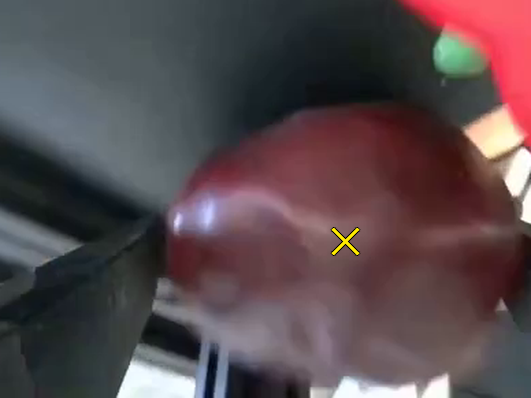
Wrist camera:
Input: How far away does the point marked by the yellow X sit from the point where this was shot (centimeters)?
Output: 8.0 cm.
